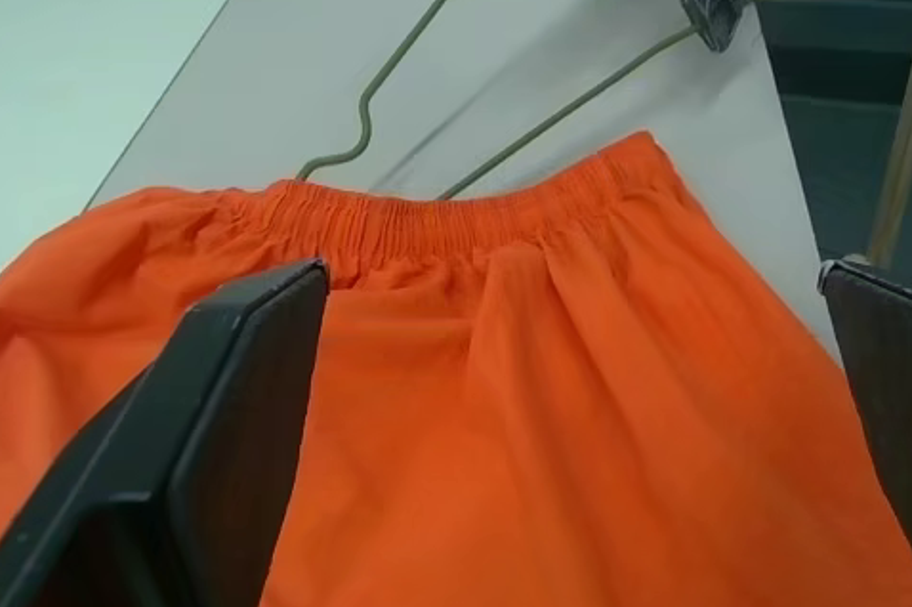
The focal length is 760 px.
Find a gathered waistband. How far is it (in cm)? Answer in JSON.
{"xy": [329, 222], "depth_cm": 33.8}
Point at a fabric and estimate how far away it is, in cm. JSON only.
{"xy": [584, 447], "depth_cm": 25.6}
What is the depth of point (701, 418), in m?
0.254
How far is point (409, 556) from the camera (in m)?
0.246
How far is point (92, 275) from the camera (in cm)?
32.4
